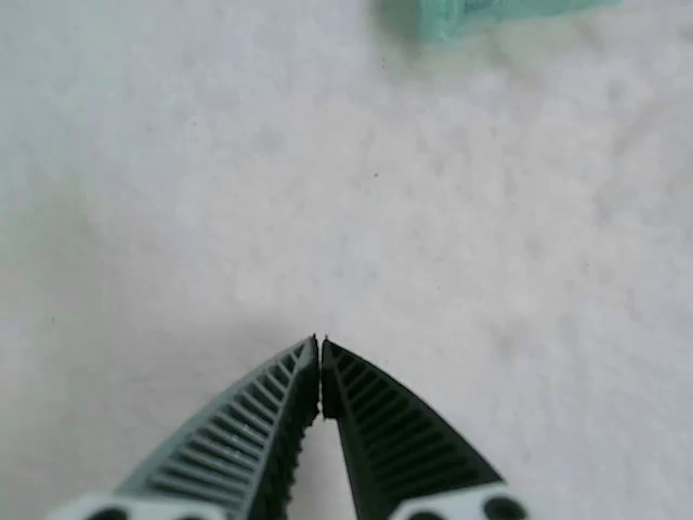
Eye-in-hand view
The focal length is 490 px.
closest to cam between the point at <506, 442> and the point at <115, 40>? Answer in a sentence.
=> Measured from the camera, the closer of the point at <506, 442> and the point at <115, 40> is the point at <506, 442>.
What distance is the point at <414, 100> from the camera at? Give it in millimeters. Answer in a sentence.
=> From the viewpoint of this photo, the point at <414, 100> is 149 mm away.
Estimate how far the point at <637, 485> lies from the point at <115, 40> in the physical scene. Give it in millimeters. Answer in a sentence.
=> The point at <637, 485> lies at a distance from the point at <115, 40> of about 207 mm.
What's the distance to the point at <619, 26> from the camera position? Give it in millimeters. Answer in a sentence.
=> The point at <619, 26> sits 144 mm from the camera.
What's the distance between the point at <414, 100> and the point at <315, 458>? Give it in millimeters. Answer in a sentence.
=> The 3D distance between the point at <414, 100> and the point at <315, 458> comes to 109 mm.
